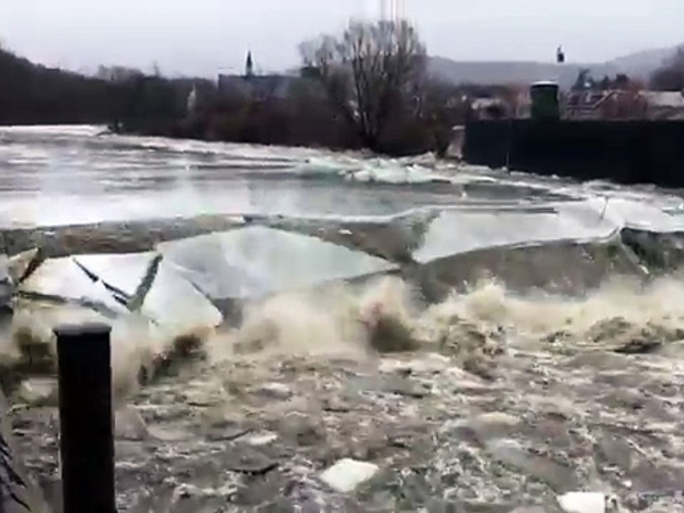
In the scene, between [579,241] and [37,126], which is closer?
[579,241]

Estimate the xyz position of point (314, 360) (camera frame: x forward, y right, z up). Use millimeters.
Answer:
(5709, -141, -527)

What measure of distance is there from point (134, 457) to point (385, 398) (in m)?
1.28

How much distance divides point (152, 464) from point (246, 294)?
2.89 metres

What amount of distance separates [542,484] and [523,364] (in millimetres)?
1677

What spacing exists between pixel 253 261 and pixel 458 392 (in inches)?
112

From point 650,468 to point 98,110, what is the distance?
155ft

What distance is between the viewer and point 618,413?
4.93 m

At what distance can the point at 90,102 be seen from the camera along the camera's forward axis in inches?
1966

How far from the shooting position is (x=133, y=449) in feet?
14.3

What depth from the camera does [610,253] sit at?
849 cm

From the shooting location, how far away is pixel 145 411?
15.9ft

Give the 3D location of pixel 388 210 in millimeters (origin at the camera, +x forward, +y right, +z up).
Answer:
(10745, 440, 435)

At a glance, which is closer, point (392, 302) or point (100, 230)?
point (392, 302)

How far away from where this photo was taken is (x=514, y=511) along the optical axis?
383cm

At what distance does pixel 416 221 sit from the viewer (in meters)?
9.46

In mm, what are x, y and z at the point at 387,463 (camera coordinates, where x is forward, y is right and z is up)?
(4277, 170, -780)

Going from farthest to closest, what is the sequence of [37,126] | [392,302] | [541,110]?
[37,126], [541,110], [392,302]

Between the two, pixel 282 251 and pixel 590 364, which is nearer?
pixel 590 364

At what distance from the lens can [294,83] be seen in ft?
124

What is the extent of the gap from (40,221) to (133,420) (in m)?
5.36

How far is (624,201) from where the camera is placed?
11.0 meters

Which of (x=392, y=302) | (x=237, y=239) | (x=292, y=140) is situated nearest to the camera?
(x=392, y=302)
